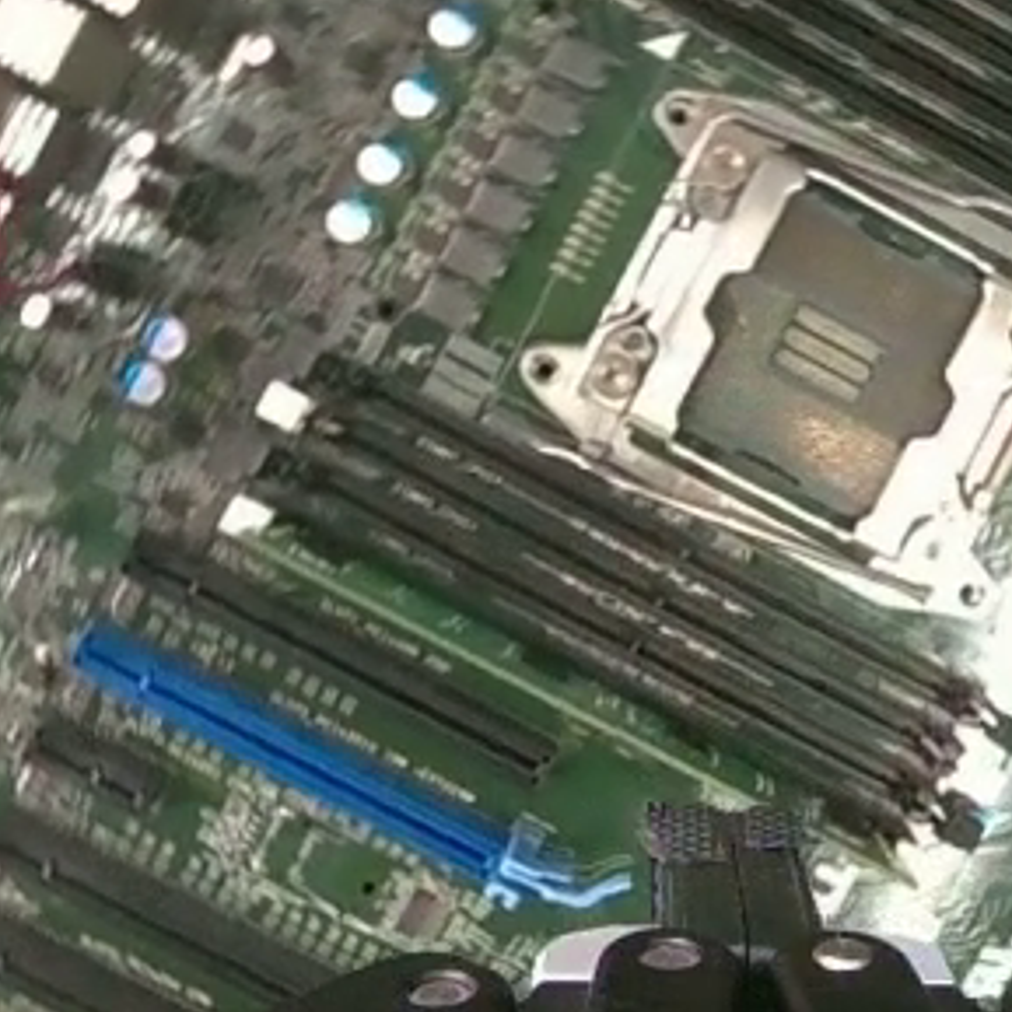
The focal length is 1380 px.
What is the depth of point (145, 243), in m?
0.269
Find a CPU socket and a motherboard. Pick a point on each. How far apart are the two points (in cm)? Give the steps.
CPU socket: at (824, 358), depth ≈ 27.0 cm
Motherboard: at (684, 323), depth ≈ 26.3 cm
Gap across the image ≈ 2.8 cm
Depth gap = 27.0 − 26.3 = 0.7 cm
Straight-line distance = √(gap across the image² + depth gap²) = √(2.8² + 0.7²) = 2.9 cm
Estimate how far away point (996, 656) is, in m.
0.274
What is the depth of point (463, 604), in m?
0.272
